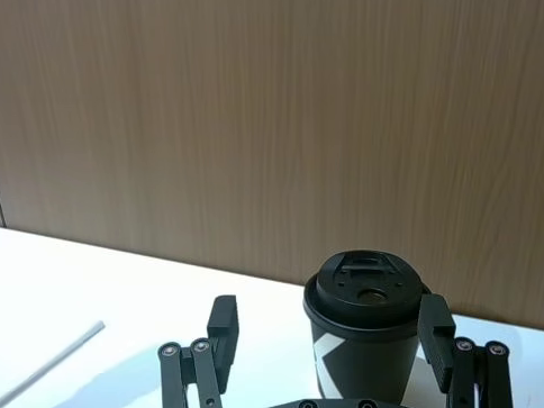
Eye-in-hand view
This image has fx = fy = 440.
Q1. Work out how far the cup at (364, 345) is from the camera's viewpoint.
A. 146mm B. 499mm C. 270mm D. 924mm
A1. C

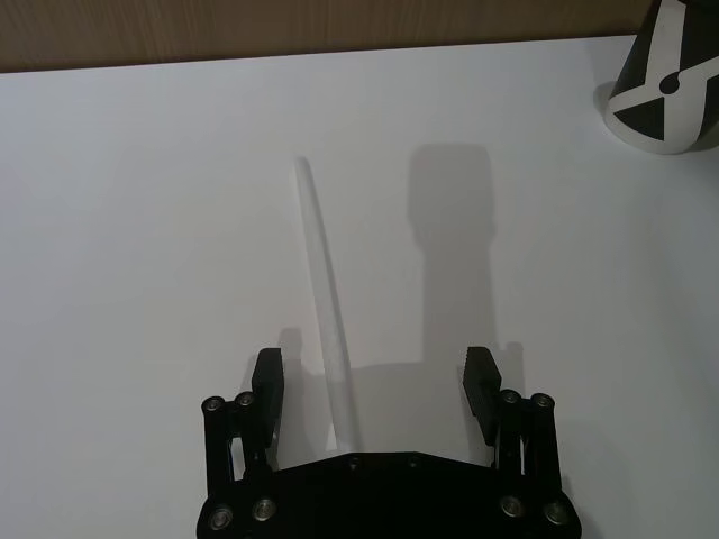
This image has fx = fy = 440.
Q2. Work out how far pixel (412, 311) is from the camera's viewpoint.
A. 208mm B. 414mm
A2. A

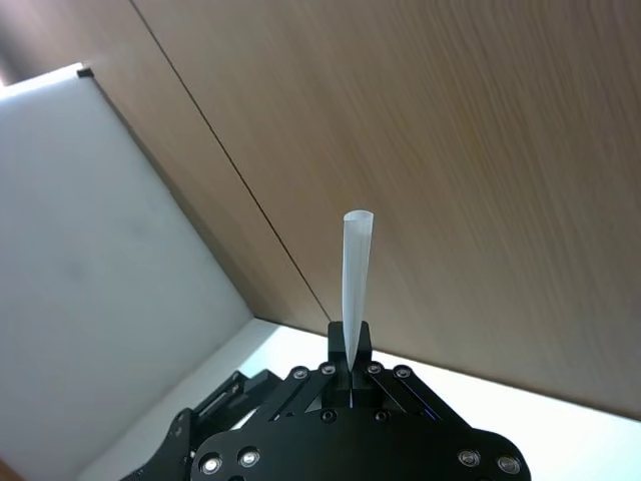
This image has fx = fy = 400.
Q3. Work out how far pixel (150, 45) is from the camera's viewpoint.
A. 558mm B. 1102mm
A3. A

